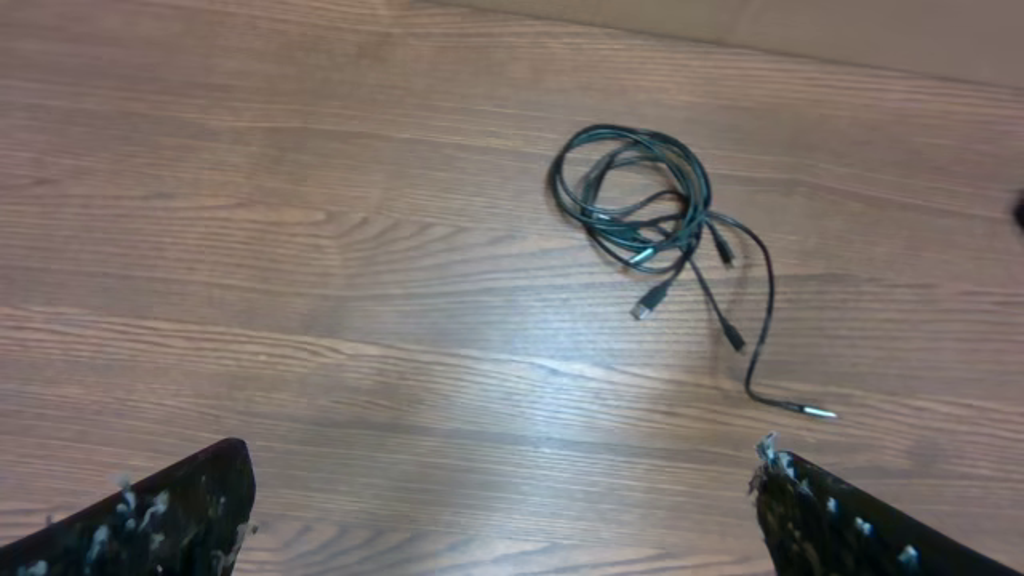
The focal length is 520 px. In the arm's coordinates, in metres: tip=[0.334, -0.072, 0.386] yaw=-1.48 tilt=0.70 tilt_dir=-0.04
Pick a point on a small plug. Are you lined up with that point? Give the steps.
Small plug: at (656, 295)
Where the gripper would land, going straight down: (461, 423)
Error right in the image ≈ 0.188 m
Error up in the image ≈ 0.125 m
Image right, in the arm's axes = (cos(yaw), sin(yaw)) = (cos(-1.48), sin(-1.48)) = (0.091, -0.996)
Image up, in the arm's axes = (-sin(yaw), cos(yaw)) = (0.996, 0.091)
Move = error right × image right + error up × image up = 0.188 × (0.091, -0.996) + 0.125 × (0.996, 0.091) = (0.142, -0.176) m
New position = tip + move = (0.334, -0.072) + (0.142, -0.176) = (0.476, -0.248) m
Length of the move = √(0.142² + (-0.176)²) = 0.226 m
Lined up (within 0.02 m)? 0.226 ≥ 0.02, so no
